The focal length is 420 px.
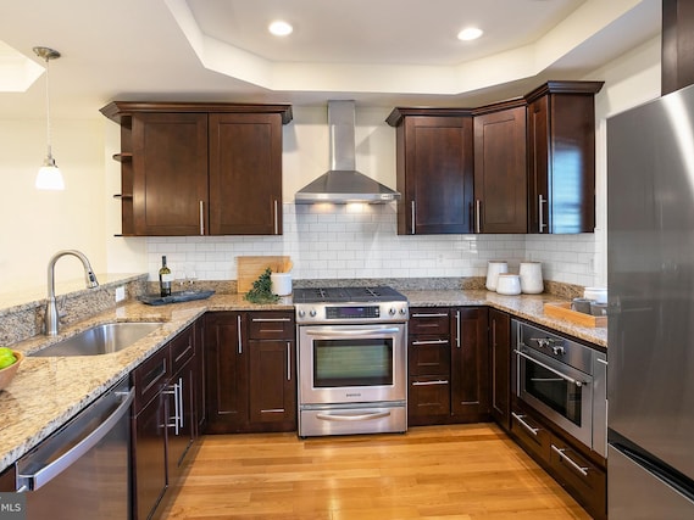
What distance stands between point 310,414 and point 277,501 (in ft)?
2.47

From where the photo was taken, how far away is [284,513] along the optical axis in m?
2.16

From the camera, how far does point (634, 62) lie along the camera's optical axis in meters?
2.68

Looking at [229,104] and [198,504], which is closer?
[198,504]

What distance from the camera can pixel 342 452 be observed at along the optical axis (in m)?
2.80

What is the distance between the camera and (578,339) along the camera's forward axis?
221 cm

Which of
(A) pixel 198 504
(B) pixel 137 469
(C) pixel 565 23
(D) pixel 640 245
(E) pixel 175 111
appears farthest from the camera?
(E) pixel 175 111

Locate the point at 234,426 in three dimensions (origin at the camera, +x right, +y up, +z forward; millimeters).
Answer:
(-818, -1214, 3014)

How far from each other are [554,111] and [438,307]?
5.21ft

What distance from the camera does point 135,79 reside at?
2844mm

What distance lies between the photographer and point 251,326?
9.84ft

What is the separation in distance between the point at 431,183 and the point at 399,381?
158 cm

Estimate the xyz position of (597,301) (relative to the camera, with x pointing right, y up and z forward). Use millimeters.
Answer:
(1592, -265, 2735)

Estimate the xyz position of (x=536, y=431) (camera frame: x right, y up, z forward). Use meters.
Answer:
(1.15, -1.05, 2.61)

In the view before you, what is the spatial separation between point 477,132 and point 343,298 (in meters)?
1.72

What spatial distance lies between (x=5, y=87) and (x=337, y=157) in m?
2.50

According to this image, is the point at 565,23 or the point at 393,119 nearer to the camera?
the point at 565,23

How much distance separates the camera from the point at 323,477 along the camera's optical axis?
2491mm

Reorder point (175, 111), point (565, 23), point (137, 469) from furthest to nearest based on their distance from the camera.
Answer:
point (175, 111) → point (565, 23) → point (137, 469)

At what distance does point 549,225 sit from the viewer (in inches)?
118

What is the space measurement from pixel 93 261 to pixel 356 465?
2866 millimetres

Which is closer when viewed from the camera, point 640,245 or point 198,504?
point 640,245

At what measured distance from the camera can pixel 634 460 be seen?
148 cm
